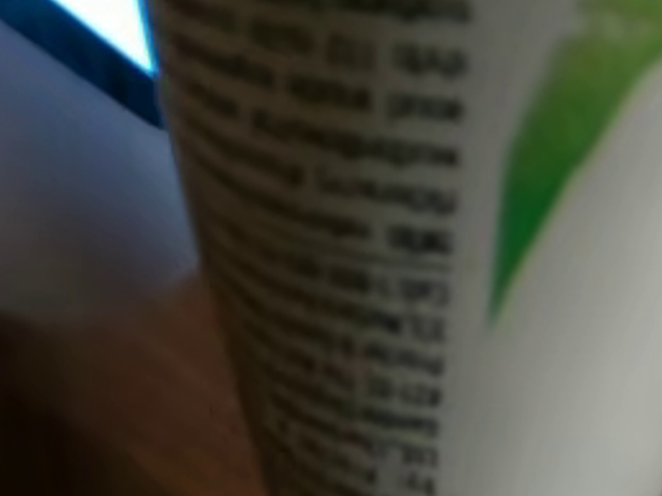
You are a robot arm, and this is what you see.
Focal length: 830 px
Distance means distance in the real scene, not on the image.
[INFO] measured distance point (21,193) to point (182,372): 5.2 cm.
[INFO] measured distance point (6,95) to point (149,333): 5.8 cm.
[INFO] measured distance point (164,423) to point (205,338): 2.1 cm.
